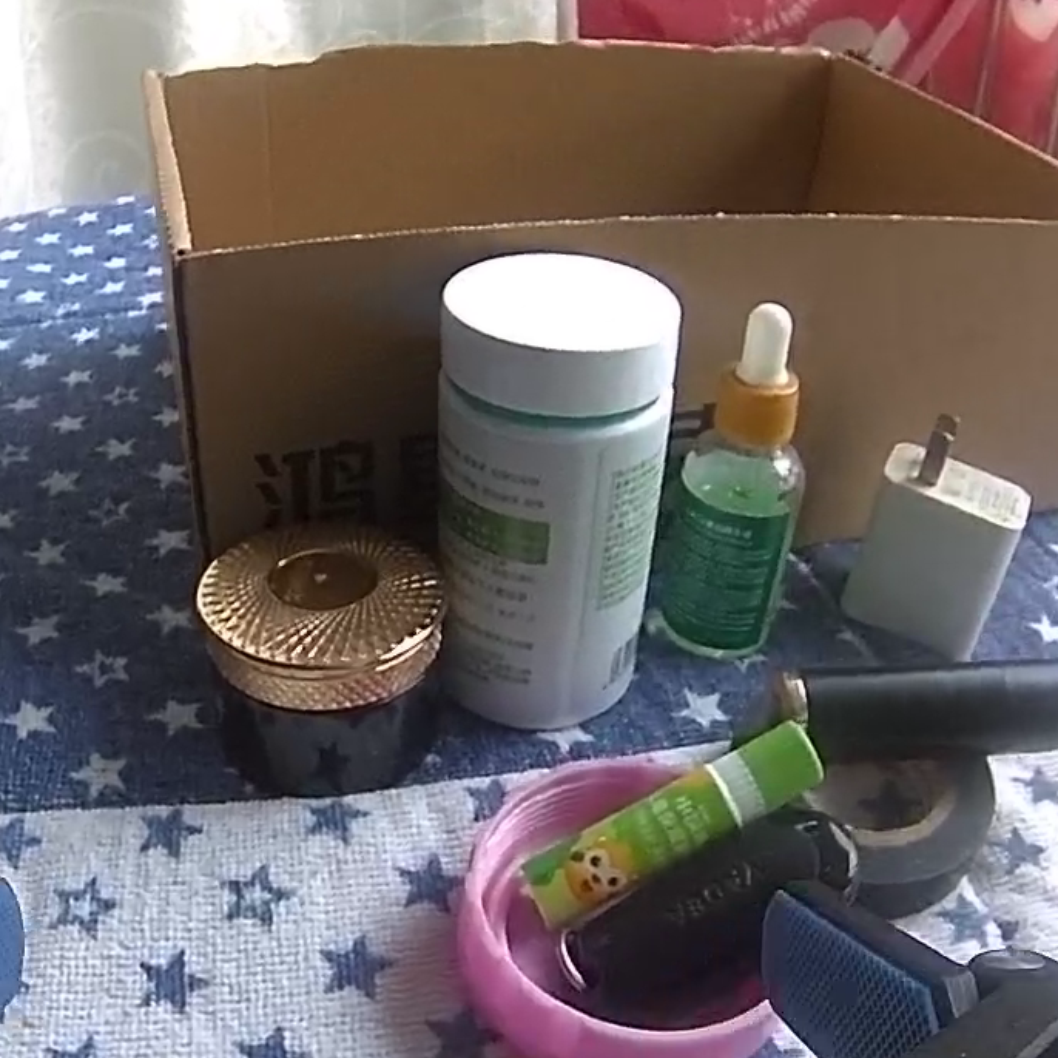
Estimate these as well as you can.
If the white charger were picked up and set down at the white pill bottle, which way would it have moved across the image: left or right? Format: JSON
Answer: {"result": "left"}
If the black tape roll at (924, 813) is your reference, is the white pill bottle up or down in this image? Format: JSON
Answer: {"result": "up"}
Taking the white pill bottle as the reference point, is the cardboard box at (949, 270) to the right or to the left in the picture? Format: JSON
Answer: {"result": "right"}
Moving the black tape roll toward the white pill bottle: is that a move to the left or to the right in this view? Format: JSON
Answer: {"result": "left"}
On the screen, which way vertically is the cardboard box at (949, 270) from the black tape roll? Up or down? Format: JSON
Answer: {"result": "up"}
